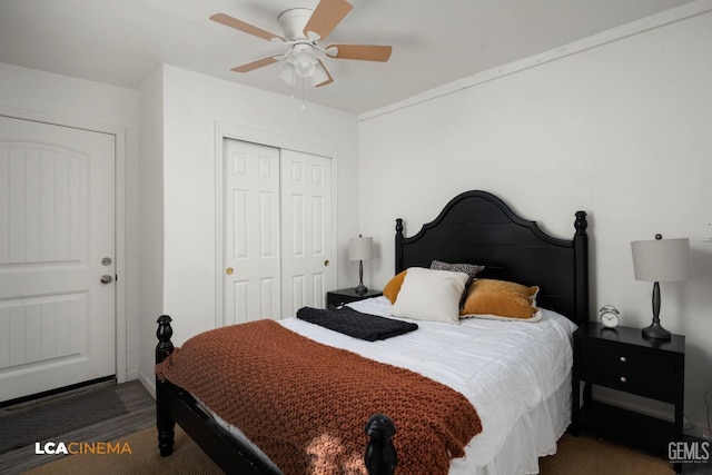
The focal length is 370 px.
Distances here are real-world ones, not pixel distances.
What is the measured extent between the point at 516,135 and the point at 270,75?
201 cm

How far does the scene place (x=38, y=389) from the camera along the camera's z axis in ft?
9.43

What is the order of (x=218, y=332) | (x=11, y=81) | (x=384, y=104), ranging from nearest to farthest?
(x=218, y=332), (x=11, y=81), (x=384, y=104)

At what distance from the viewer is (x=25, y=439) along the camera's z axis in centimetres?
229

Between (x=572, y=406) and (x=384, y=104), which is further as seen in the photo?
(x=384, y=104)

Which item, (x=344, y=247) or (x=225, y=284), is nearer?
(x=225, y=284)

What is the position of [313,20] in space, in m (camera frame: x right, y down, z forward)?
(-0.21, -1.06, 1.83)

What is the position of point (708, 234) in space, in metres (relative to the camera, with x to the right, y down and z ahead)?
(2.02, -0.02, 2.14)

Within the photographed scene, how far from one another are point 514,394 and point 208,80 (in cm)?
302

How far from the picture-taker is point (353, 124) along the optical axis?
4.10 m

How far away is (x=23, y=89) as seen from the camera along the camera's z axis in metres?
2.78

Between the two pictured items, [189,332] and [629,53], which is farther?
[189,332]

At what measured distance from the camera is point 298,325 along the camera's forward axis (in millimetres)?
2316

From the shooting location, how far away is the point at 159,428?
210 centimetres

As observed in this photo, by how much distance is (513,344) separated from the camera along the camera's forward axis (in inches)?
74.8

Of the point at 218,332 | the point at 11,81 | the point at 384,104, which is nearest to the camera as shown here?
the point at 218,332

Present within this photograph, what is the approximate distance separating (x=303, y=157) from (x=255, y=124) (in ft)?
1.87

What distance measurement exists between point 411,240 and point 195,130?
2071 millimetres

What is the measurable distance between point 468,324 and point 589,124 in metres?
1.61

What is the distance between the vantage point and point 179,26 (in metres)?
2.29

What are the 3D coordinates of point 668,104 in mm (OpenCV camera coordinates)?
(1894, -810, 2268)

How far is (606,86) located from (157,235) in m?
3.36

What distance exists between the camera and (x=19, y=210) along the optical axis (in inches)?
110
